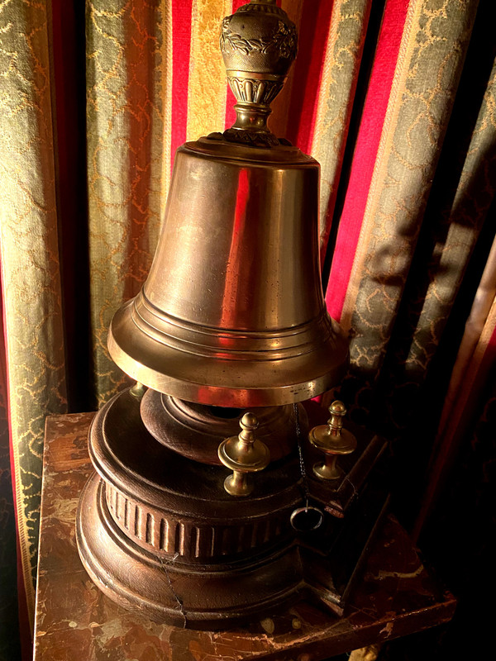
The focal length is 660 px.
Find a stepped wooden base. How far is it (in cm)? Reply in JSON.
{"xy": [213, 530], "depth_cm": 55.8}
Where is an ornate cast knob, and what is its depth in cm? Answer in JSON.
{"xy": [243, 457], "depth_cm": 53.7}
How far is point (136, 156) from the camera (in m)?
0.74
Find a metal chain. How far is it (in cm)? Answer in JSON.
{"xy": [301, 456], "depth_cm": 61.6}
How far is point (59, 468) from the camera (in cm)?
73.8
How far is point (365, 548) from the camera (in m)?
0.64
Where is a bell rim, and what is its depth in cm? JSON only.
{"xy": [226, 369], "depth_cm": 53.6}
